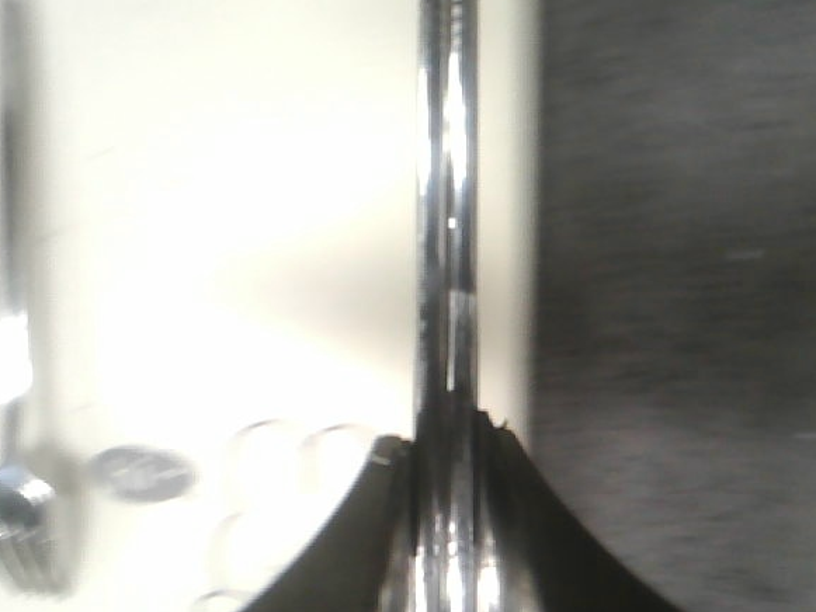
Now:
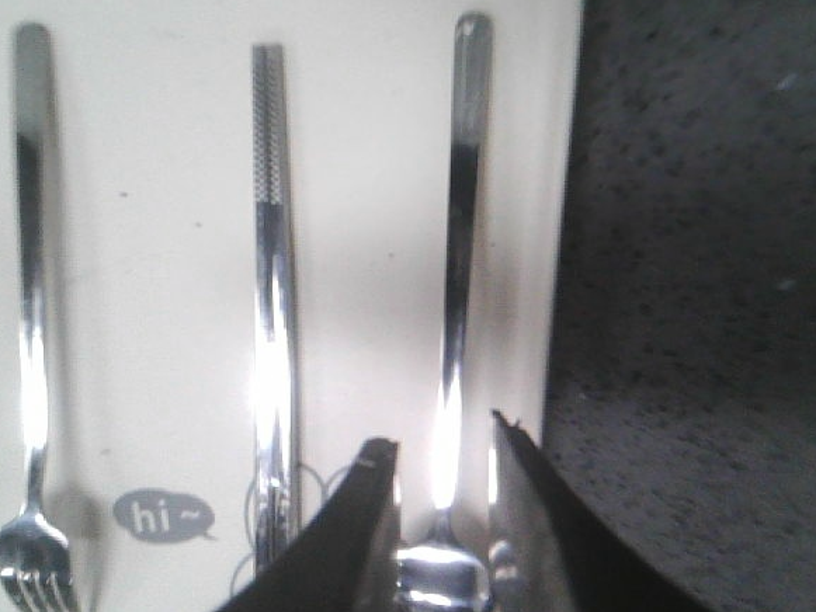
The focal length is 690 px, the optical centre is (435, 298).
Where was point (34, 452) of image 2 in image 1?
[13, 407]
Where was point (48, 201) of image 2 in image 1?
[32, 155]
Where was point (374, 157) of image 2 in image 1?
[361, 119]
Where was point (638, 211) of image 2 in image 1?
[616, 178]
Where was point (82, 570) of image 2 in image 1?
[59, 527]
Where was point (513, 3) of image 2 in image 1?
out of view
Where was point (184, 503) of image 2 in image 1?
[167, 461]
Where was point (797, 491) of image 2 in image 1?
[760, 451]
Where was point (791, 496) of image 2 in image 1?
[754, 455]
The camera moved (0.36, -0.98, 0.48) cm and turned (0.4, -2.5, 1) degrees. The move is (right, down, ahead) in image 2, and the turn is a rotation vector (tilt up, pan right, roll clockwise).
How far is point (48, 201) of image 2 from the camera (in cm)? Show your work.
In image 1: (32, 155)
Lens distortion: small
With the camera's turn undone = (32, 155) rotated by (-0.4, 2.5, -1) degrees = (70, 170)
Parallax in y = 170 - 201 = -31 px
Pixels from centre = 170 - 298 = -128 px
Depth = (focal length · move down - pixels from centre · move ahead) / parallax = (690 · (-0.98) - (-128) · 0.48) / (-31) = (-676.2 - (-61.44)) / (-31) = -614.76 / (-31) = 19.8 cm
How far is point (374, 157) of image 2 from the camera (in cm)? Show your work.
In image 1: (361, 119)
Lens distortion: small
With the camera's turn undone = (361, 119) rotated by (-0.4, 2.5, -1) degrees = (388, 126)
Parallax in y = 126 - 157 = -31 px
Pixels from centre = 126 - 298 = -172 px
Depth = (focal length · move down - pixels from centre · move ahead) / parallax = (690 · (-0.98) - (-172) · 0.48) / (-31) = (-676.2 - (-82.56)) / (-31) = -593.64 / (-31) = 19.1 cm
